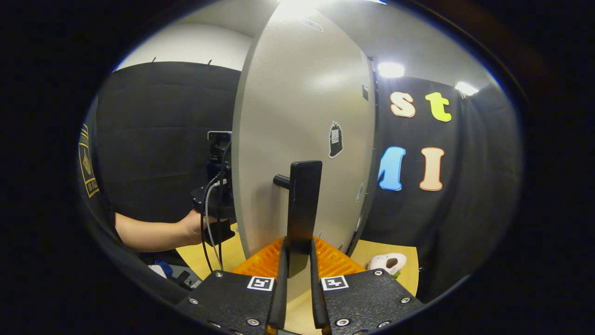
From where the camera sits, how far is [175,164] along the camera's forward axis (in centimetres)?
68.7

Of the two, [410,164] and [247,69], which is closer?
[247,69]

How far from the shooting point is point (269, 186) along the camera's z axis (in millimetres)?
133

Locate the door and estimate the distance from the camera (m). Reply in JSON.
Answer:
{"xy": [302, 116], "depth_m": 0.152}

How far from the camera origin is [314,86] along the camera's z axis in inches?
6.15

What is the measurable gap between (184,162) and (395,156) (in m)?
1.35

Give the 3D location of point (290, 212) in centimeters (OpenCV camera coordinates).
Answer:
(-0.6, 3.8, 11.4)

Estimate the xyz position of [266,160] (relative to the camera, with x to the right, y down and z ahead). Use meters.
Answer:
(-0.027, -0.011, 0.127)

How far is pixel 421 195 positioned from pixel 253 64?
1050mm

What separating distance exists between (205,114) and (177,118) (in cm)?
19.5

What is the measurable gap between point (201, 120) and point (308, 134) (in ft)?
2.96

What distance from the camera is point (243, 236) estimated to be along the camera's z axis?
123mm

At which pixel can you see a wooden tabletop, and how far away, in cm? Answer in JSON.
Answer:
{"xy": [386, 251], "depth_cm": 60.5}

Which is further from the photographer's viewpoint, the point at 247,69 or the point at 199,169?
the point at 199,169

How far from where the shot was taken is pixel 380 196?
32.76 inches

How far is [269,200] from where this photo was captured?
0.446 ft

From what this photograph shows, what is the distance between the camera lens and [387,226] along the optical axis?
77.4cm

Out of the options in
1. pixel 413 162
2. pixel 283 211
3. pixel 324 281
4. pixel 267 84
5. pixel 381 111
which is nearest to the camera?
pixel 324 281

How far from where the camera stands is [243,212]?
0.12 meters
